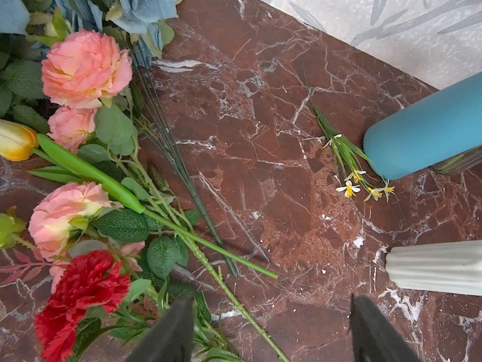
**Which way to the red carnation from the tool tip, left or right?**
left

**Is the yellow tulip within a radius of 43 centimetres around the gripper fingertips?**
yes

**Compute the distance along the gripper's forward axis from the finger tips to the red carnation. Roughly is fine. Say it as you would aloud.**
seven centimetres

